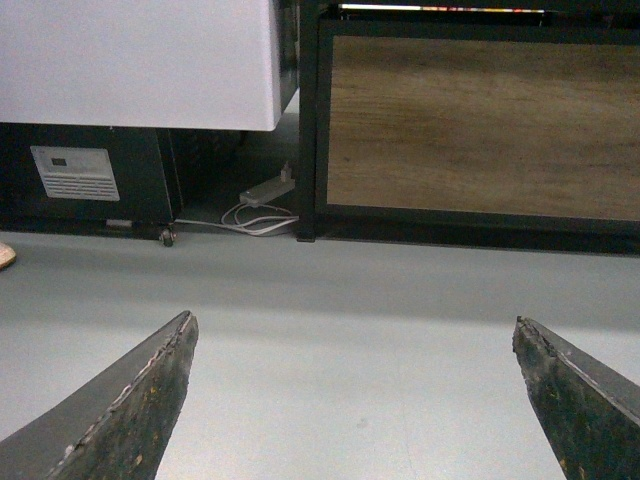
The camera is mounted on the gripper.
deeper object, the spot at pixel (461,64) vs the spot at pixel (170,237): The spot at pixel (170,237)
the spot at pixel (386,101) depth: 92.2 centimeters
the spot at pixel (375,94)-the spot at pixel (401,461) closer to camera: The spot at pixel (401,461)
